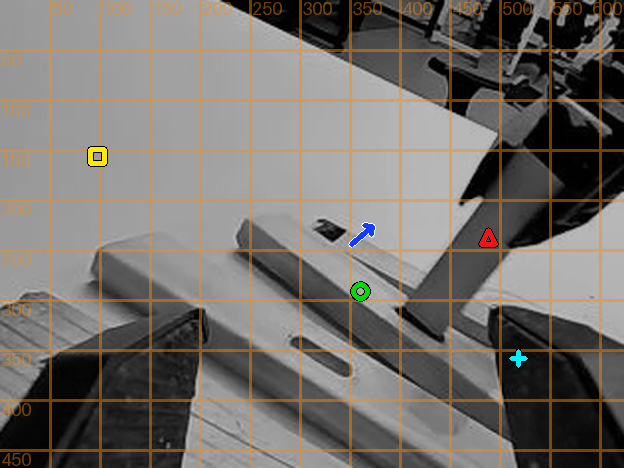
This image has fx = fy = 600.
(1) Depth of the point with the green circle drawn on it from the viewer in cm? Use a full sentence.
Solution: The distance between the lens and the point with the green circle drawn on it is 30.5cm.
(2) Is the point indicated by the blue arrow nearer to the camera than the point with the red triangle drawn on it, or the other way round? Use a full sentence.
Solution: The point with the red triangle drawn on it and the point indicated by the blue arrow differ in depth, and the closer of them is the point with the red triangle drawn on it.
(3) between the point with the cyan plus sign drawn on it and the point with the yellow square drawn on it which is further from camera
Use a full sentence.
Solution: Comparing the point with the cyan plus sign drawn on it with the point with the yellow square drawn on it, the object at greater depth is the point with the yellow square drawn on it.
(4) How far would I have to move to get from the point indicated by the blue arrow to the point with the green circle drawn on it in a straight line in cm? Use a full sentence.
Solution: The Euclidean distance from the point indicated by the blue arrow to the point with the green circle drawn on it measures 12.0cm.
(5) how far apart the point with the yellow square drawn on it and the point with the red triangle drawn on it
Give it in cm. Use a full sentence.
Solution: A straight line from the point with the yellow square drawn on it to the point with the red triangle drawn on it would be 24.3cm long.
